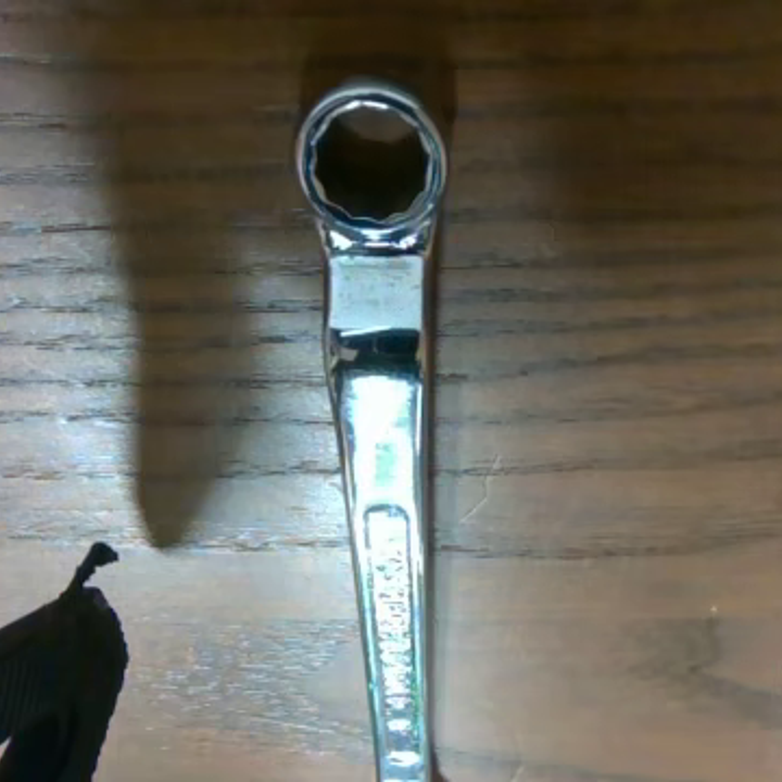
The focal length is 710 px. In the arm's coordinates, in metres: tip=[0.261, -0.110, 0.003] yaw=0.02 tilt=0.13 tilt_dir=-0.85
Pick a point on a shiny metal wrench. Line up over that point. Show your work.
Shiny metal wrench: at (368, 150)
Spot straight below the gripper: (442, 555)
Offset right in the image ≈ -0.008 m
Offset up in the image ≈ 0.062 m
Image right, in the arm's axes = (cos(yaw), sin(yaw)) = (cos(0.02), sin(0.02)) = (1.000, 0.020)
Image up, in the arm's axes = (-sin(yaw), cos(yaw)) = (-0.020, 1.000)
Move = offset right × image right + offset up × image up = -0.008 × (1.000, 0.020) + 0.062 × (-0.020, 1.000) = (-0.009, 0.062) m
Goal = tip + move = (0.261, -0.110) + (-0.009, 0.062) = (0.252, -0.048) m
Length of the move = √((-0.009)² + 0.062²) = 0.063 m
Lined up before the move (within 0.02 m)? 0.063 ≥ 0.02, so no
